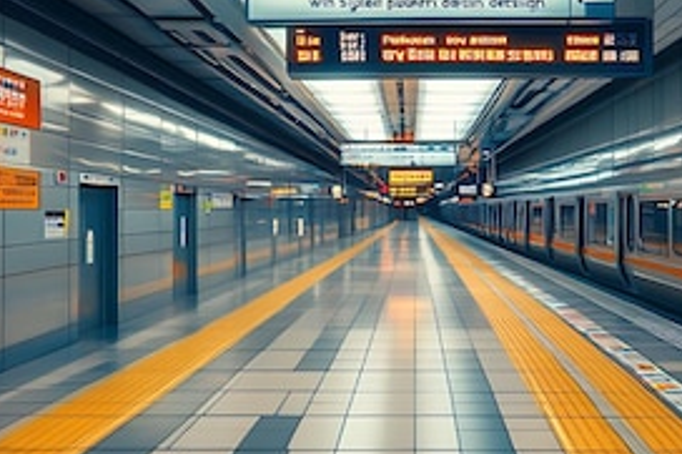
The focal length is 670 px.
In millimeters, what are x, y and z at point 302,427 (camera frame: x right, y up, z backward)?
(-247, -1428, -4932)

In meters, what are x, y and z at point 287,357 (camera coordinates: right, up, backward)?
(-0.52, -1.34, -7.14)

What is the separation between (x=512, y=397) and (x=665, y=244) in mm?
4997

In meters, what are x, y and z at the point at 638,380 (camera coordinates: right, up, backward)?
(2.63, -1.34, -5.70)

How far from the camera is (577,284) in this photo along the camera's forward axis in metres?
13.1

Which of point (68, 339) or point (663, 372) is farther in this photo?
point (68, 339)

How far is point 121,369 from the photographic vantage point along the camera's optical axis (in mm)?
6792

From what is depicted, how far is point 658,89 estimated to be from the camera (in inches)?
402

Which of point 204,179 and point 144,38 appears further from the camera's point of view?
point 204,179

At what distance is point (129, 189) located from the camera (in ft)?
30.8

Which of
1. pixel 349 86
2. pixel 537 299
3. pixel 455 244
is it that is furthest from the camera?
pixel 455 244

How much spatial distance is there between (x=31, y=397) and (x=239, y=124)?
388 inches

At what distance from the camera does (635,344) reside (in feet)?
23.3

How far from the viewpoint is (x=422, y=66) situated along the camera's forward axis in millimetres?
5777

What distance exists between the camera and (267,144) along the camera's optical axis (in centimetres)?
1755

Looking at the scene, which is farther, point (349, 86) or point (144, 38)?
point (349, 86)

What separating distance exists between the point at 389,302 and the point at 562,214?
652 centimetres

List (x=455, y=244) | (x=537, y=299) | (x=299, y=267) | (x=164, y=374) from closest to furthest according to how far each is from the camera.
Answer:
(x=164, y=374) < (x=537, y=299) < (x=299, y=267) < (x=455, y=244)

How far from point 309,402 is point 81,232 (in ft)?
13.7

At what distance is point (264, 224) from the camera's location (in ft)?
58.5

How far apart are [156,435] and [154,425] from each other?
23cm

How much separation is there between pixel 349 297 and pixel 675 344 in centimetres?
588

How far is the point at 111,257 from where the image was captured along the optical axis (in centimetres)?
901
